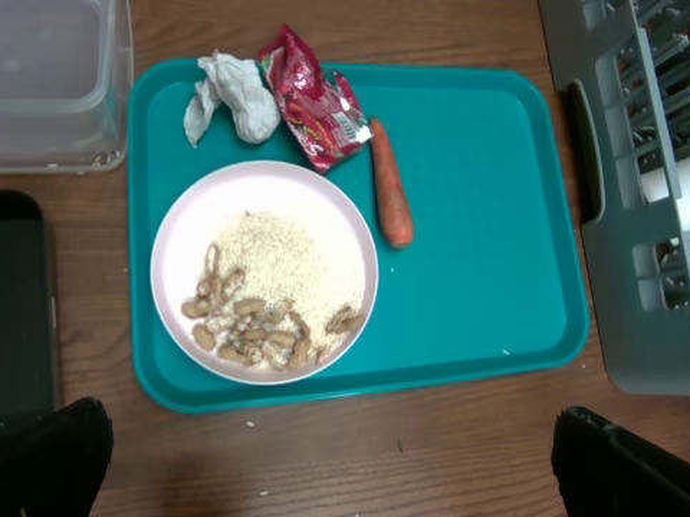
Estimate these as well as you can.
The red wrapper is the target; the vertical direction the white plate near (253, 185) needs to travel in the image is up.
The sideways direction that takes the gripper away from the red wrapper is right.
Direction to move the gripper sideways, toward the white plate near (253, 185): left.
